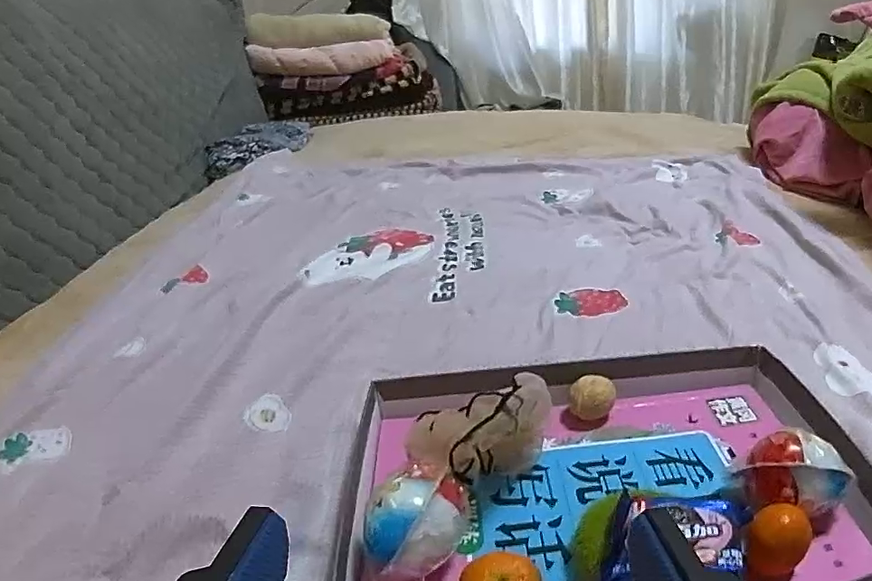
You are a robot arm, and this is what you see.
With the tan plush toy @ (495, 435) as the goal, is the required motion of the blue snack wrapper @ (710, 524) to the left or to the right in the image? left
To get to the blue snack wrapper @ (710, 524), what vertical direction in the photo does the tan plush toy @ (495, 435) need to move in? down
